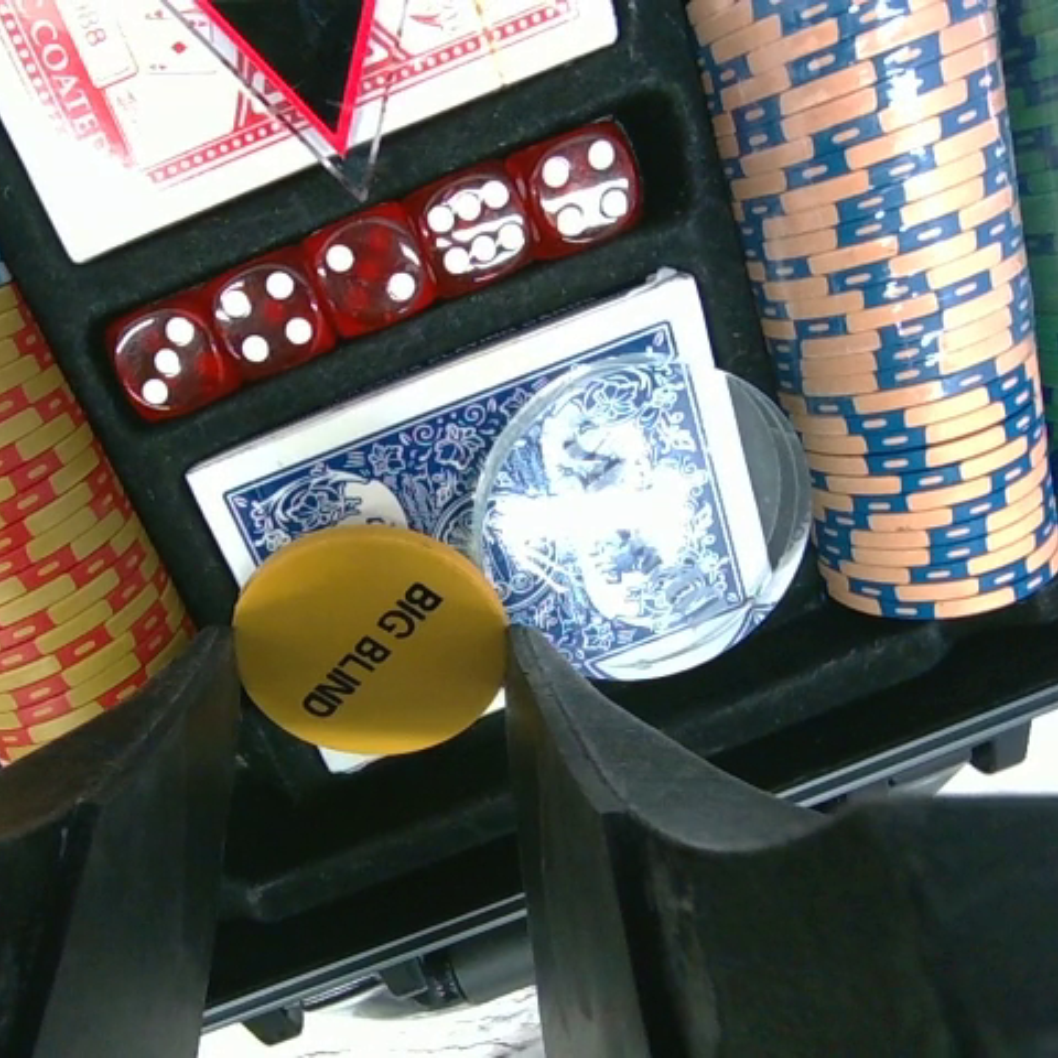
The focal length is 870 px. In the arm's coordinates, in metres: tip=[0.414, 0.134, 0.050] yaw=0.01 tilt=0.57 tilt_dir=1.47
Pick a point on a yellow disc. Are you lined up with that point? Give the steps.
Yellow disc: at (369, 627)
Going straight down, the gripper lands at: (376, 648)
Offset right in the image ≈ -0.001 m
Offset up in the image ≈ 0.006 m
Image right, in the arm's axes = (cos(yaw), sin(yaw)) = (cos(0.01), sin(0.01)) = (1.000, 0.010)
Image up, in the arm's axes = (-sin(yaw), cos(yaw)) = (-0.010, 1.000)
Move = offset right × image right + offset up × image up = -0.001 × (1.000, 0.010) + 0.006 × (-0.010, 1.000) = (-0.001, 0.006) m
Goal = tip + move = (0.414, 0.134) + (-0.001, 0.006) = (0.413, 0.140) m
Distance to move = √((-0.001)² + 0.006²) = 0.006 m
Lined up (within 0.02 m)? 0.006 < 0.02, so yes
